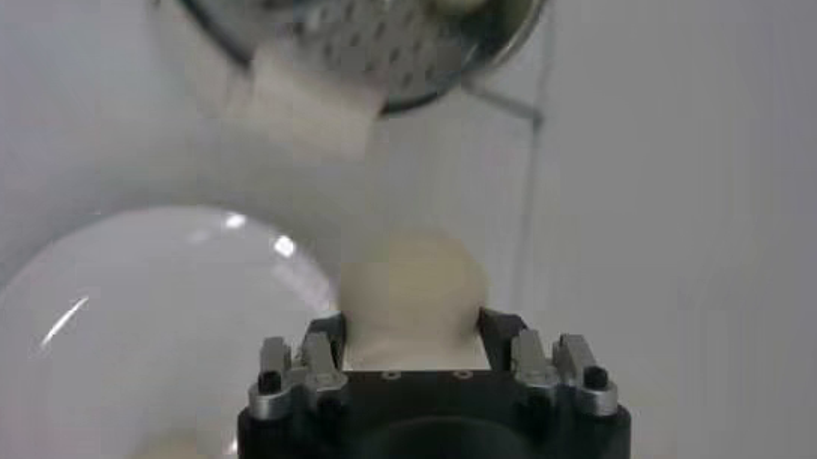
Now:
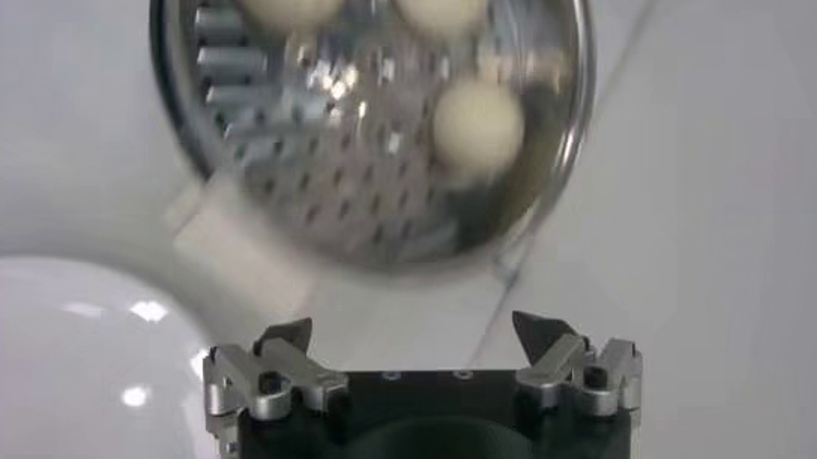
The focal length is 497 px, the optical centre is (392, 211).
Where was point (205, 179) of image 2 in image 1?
[245, 68]
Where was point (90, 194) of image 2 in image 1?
[147, 150]
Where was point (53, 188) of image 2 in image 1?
[115, 154]
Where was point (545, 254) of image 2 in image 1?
[559, 85]
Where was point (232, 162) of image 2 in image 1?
[264, 44]
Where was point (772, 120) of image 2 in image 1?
out of view
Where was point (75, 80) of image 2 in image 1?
[94, 55]
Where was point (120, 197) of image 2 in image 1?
[173, 146]
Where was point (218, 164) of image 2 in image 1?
[254, 45]
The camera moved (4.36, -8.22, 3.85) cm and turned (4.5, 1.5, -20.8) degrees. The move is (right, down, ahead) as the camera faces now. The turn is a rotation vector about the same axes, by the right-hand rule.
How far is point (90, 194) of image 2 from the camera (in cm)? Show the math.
In image 1: (147, 150)
Lens distortion: small
With the camera's turn undone = (147, 150) rotated by (-4.5, -1.5, 20.8) degrees = (165, 103)
Shift in y = 103 − 194 = -91 px
Pixels from centre = 103 − 211 = -108 px
Depth = (focal length × move down − pixels from centre × move ahead) / shift = (497 × (-8.22) − (-108) × 3.85) / (-91) = (-4085.34 − (-415.8)) / (-91) = -3669.54 / (-91) = 40.3 cm
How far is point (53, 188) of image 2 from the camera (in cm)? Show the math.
In image 1: (115, 154)
Lens distortion: small
With the camera's turn undone = (115, 154) rotated by (-4.5, -1.5, 20.8) degrees = (133, 95)
Shift in y = 95 − 188 = -93 px
Pixels from centre = 95 − 211 = -116 px
Depth = (focal length × move down − pixels from centre × move ahead) / shift = (497 × (-8.22) − (-116) × 3.85) / (-93) = (-4085.34 − (-446.6)) / (-93) = -3638.74 / (-93) = 39.1 cm
